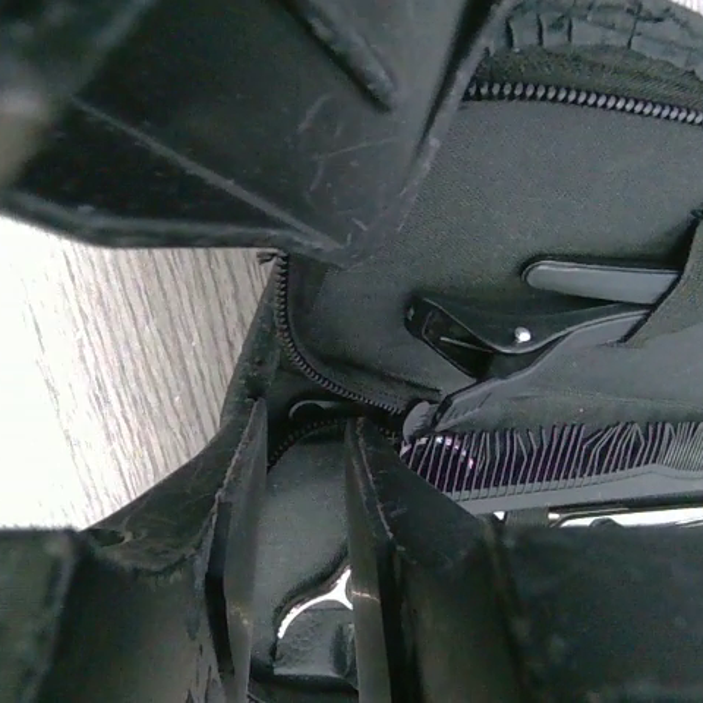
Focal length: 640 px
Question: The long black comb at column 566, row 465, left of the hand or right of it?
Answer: right

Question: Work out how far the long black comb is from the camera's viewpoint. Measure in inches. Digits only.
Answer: 6.8

